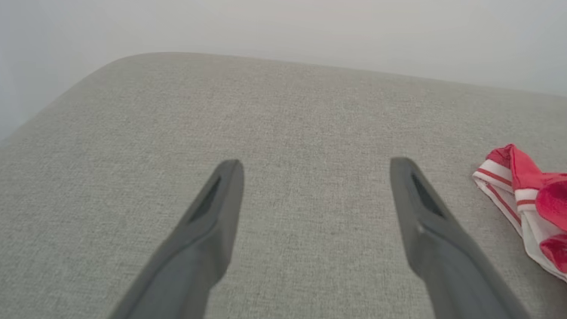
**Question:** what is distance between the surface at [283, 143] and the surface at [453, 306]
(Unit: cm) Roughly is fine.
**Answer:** I'd say 27 cm.

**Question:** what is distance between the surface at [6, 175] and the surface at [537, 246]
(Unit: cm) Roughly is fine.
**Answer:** I'd say 40 cm.

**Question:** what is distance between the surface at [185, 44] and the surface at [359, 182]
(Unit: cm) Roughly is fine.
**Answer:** I'd say 50 cm.

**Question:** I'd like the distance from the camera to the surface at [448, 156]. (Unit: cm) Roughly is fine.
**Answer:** 32 cm, roughly.

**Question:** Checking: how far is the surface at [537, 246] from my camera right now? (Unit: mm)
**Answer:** I'd estimate 236 mm.

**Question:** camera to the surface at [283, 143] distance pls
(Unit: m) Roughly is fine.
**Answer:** It's about 0.33 m away.

